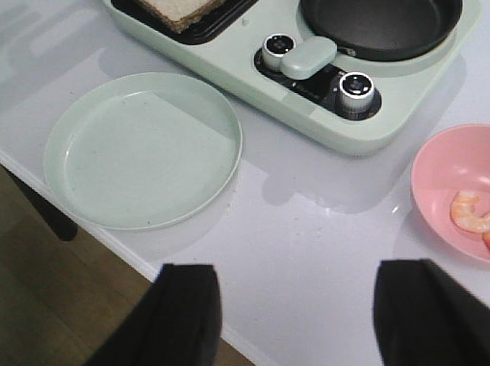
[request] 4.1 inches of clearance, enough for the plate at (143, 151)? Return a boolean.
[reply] false
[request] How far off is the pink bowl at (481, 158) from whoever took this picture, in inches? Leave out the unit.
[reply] 17.1
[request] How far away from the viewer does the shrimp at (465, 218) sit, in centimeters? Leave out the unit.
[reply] 41.9
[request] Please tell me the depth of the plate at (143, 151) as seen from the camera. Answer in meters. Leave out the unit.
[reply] 0.467
